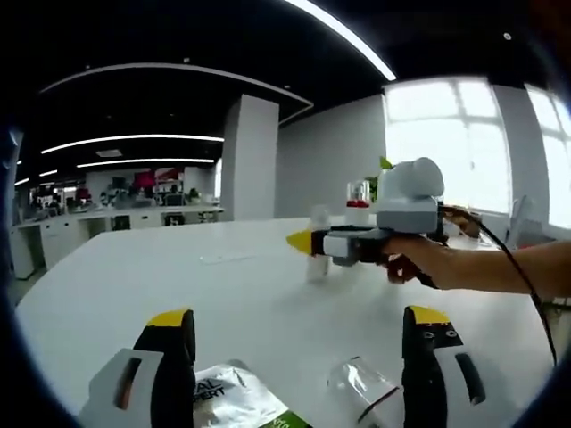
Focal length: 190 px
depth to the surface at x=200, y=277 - 28.7 cm.
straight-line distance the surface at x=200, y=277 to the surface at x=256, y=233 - 42.5 cm.
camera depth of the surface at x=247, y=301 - 22.9 cm.
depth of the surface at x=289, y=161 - 366.2 cm.
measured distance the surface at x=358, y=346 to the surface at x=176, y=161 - 534.3 cm.
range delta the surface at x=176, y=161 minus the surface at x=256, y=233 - 336.7 cm.
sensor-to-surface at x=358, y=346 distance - 14.6 cm.
